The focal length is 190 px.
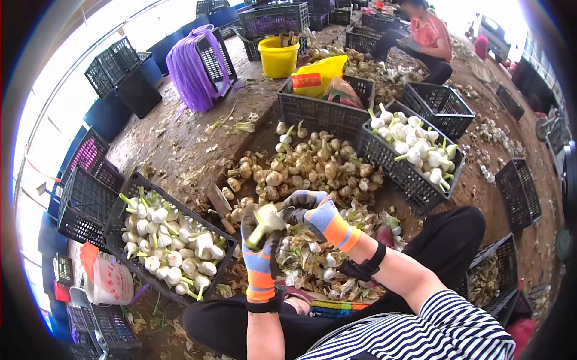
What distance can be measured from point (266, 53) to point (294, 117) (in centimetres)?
46.5

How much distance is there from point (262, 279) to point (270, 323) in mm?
103

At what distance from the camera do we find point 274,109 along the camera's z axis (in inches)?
40.03

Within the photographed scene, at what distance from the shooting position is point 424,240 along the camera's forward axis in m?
0.384

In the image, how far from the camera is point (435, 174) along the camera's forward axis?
1.722ft

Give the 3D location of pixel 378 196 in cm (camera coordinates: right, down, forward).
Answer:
(36.8, 3.6, 77.6)

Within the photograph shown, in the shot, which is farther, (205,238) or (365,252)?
(205,238)

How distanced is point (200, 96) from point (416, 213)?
1.287 metres

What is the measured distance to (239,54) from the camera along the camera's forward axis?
1.346m

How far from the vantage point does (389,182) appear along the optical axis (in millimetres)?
749

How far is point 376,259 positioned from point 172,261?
22.73 inches

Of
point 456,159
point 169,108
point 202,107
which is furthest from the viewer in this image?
point 169,108

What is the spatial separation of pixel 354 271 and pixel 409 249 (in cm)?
22.1

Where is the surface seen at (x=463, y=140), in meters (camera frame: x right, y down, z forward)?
(1.184, -0.340, 0.873)

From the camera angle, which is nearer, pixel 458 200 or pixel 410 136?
pixel 410 136

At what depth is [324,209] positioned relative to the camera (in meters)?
0.306

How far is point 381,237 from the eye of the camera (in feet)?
2.081

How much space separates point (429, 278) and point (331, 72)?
87.4 cm

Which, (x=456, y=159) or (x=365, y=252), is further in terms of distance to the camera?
(x=456, y=159)

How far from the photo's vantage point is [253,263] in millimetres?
309

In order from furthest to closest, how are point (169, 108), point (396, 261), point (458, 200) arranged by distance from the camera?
point (169, 108), point (458, 200), point (396, 261)

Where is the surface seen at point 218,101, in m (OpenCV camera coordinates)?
(-0.499, -0.553, 1.015)

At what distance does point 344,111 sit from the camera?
0.755 meters
